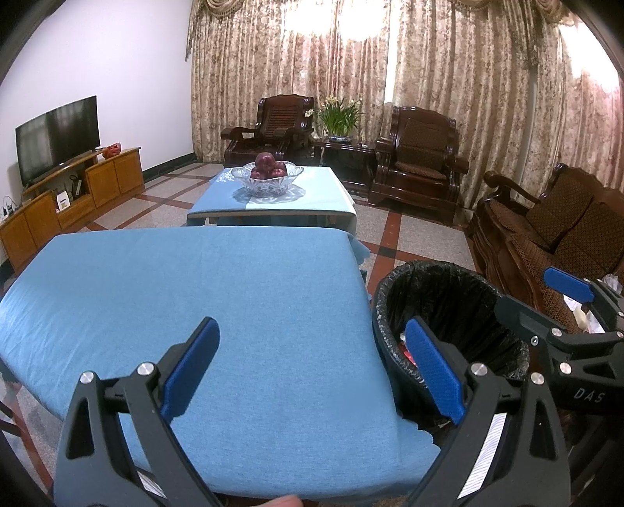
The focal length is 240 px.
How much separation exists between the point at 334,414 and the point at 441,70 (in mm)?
2994

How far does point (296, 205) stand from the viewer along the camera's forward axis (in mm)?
787

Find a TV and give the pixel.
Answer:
(59, 137)

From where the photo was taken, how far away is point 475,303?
46.4cm

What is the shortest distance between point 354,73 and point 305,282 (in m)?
2.715

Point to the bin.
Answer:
(449, 296)

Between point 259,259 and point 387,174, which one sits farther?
point 387,174

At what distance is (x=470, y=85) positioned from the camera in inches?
66.28

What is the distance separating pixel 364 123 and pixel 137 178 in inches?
112.14

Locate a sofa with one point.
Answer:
(554, 230)

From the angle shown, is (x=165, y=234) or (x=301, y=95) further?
(x=301, y=95)

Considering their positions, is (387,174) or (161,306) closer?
(161,306)

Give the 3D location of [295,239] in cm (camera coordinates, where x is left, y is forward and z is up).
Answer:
(4.7, 61.0, 4.0)

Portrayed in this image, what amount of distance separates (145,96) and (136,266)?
11.063 feet

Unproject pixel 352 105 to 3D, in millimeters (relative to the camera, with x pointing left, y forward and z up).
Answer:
(-371, 1920, 1415)

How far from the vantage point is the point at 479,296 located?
455 mm

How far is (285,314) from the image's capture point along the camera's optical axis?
410mm

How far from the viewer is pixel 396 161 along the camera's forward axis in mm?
2143

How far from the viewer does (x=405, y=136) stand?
217.4cm

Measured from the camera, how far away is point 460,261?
145.3 centimetres
